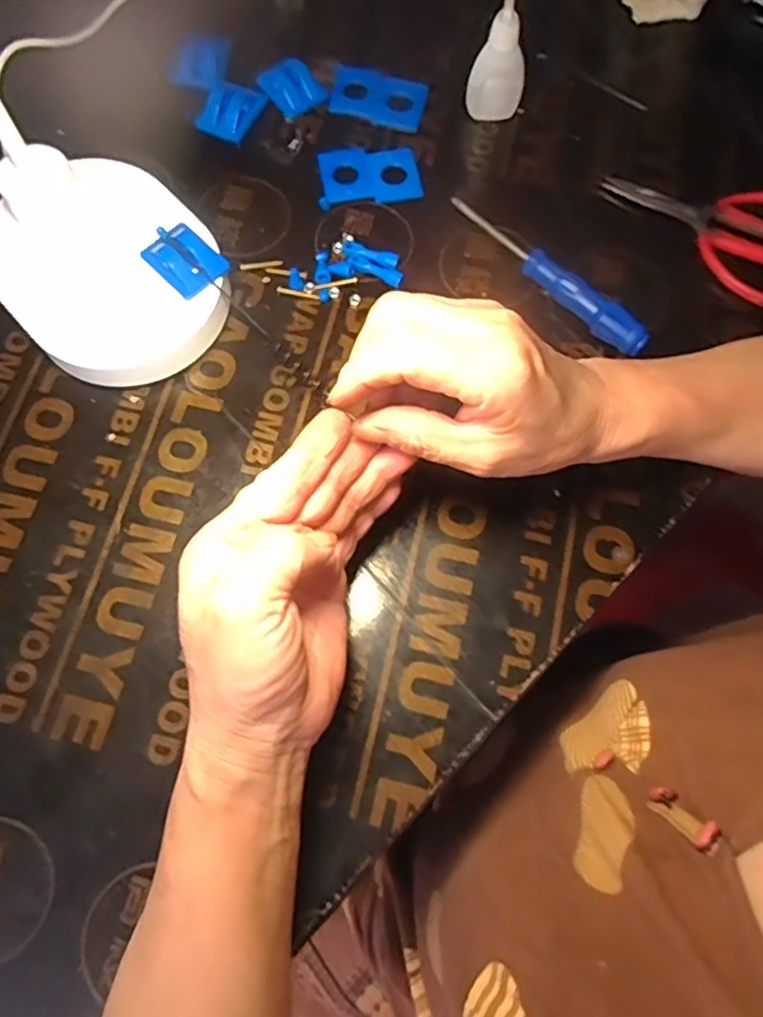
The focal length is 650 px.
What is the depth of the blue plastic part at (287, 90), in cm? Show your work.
Edge pixels: (274, 65), (312, 110)
True size ≈ 4.1 cm
Apparent size = √((312 − 274)² + (110 − 65)²) = 59 px
Distance from the camera = focal length × true size ÷ apparent size = 650 × 4.1 ÷ 59 = 45.2 cm
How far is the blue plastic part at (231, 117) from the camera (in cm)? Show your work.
Edge pixels: (243, 86), (218, 139)
True size ≈ 4.0 cm
Apparent size = √((243 − 218)² + (139 − 86)²) = 59 px
Distance from the camera = focal length × true size ÷ apparent size = 650 × 4.0 ÷ 59 = 44.1 cm
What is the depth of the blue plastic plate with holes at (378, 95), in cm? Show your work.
Edge pixels: (332, 86), (424, 110)
True size ≈ 6.7 cm
Apparent size = √((424 − 332)² + (110 − 86)²) = 95 px
Distance from the camera = focal length × true size ÷ apparent size = 650 × 6.7 ÷ 95 = 45.8 cm
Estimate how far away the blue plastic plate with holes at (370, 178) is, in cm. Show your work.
Edge pixels: (320, 180), (419, 172)
True size ≈ 6.6 cm
Apparent size = √((419 − 320)² + (180 − 172)²) = 99 px
Distance from the camera = focal length × true size ÷ apparent size = 650 × 6.6 ÷ 99 = 43.3 cm
